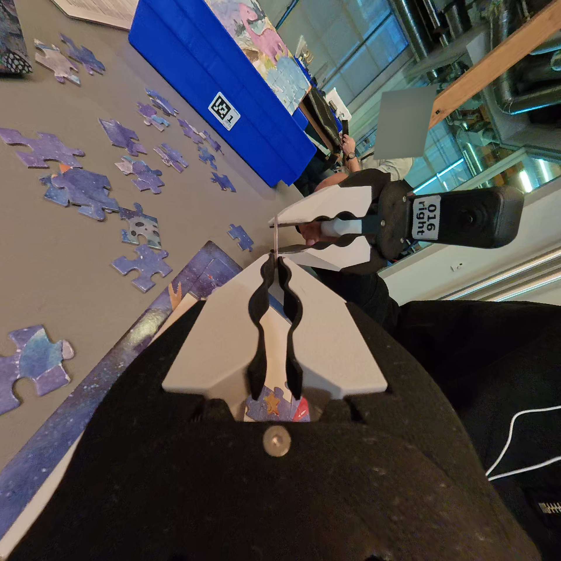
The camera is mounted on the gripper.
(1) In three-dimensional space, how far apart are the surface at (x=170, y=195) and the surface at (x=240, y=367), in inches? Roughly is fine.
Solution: 8 inches
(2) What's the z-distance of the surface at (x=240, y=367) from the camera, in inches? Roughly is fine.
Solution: 3 inches
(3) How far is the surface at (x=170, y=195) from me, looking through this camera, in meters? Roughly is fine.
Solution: 0.23 meters
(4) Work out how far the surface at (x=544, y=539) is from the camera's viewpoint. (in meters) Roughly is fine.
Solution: 0.18 meters
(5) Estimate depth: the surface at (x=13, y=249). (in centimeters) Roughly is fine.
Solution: 12 centimeters
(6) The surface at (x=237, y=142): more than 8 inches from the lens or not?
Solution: yes
